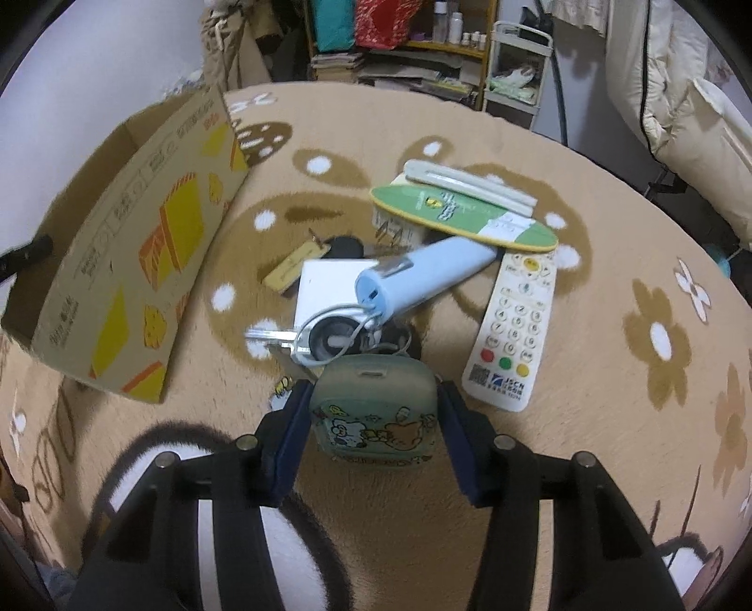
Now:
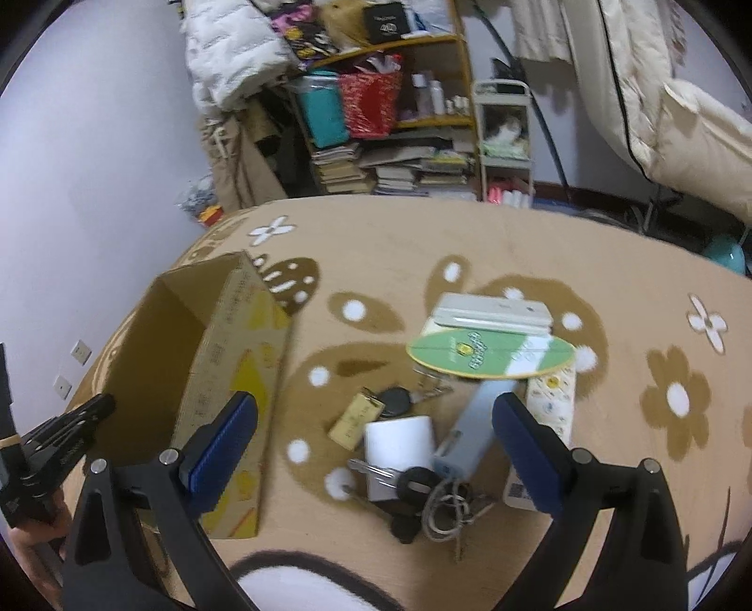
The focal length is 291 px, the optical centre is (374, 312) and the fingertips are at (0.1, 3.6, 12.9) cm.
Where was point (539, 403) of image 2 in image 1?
[514, 280]
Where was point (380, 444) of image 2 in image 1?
[316, 283]
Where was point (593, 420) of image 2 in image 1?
[573, 321]
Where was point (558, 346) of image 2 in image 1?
[540, 229]
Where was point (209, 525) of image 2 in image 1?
[96, 364]
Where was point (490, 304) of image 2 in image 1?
[470, 176]
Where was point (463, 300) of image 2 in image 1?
[440, 167]
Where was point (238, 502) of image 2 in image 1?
[141, 346]
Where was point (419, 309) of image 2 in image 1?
[390, 171]
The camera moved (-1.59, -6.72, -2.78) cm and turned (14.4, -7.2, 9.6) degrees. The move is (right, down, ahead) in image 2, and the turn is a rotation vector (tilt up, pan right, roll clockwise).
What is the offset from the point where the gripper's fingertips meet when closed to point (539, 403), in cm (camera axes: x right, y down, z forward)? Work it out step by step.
Same point in image 1: (514, 280)
Lens distortion: too large to triangulate
Estimated depth: about 19.3 cm
Right of the camera: about 13.0 cm
Down from the camera: about 7.2 cm
From the fingertips = (right, down, depth) - fingertips = (13.0, 7.2, 19.3) - (0.1, 3.6, 12.9) = (12.9, 3.6, 6.4) cm
Between the fingers? no
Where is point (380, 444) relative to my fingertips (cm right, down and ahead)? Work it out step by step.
Same point in image 1: (316, 283)
Lens distortion: too large to triangulate
Estimated depth: about 19.9 cm
Right of the camera: about 0.5 cm
Down from the camera: about 9.8 cm
From the fingertips = (right, down, depth) - fingertips = (0.5, 9.8, 19.9) - (0.1, 3.6, 12.9) = (0.4, 6.2, 7.0) cm
Between the fingers? no
